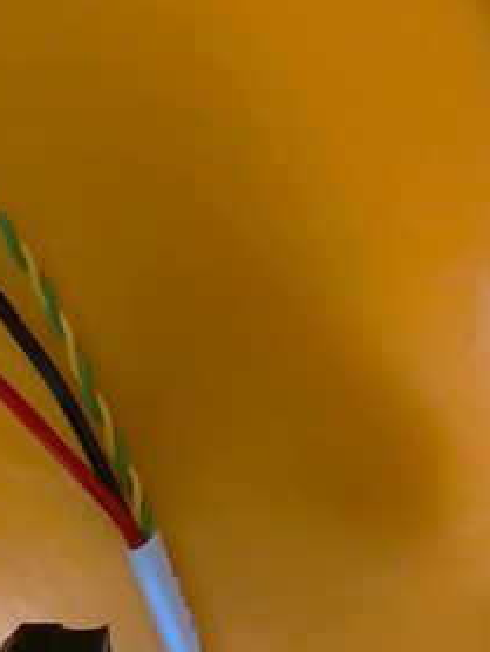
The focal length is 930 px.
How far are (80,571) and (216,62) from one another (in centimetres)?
6.9

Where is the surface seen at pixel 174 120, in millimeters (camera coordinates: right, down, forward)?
(-8, -24, 108)

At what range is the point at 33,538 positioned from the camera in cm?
12.7

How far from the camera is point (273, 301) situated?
0.116m

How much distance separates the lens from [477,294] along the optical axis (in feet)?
0.380

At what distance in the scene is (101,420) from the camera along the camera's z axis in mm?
121

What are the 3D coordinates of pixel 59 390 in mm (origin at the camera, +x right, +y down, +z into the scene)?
(-23, 8, 119)

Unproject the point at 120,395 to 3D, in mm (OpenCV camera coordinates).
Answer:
(-15, 8, 120)

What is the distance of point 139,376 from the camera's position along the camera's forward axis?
4.68 inches

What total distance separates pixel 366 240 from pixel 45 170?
0.129ft

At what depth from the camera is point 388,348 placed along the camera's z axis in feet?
0.387

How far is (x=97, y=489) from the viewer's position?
0.122m

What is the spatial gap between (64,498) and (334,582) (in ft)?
0.124

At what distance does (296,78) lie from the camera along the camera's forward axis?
106 millimetres

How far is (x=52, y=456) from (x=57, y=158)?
0.038m

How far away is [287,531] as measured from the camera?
127mm

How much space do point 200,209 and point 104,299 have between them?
16 mm
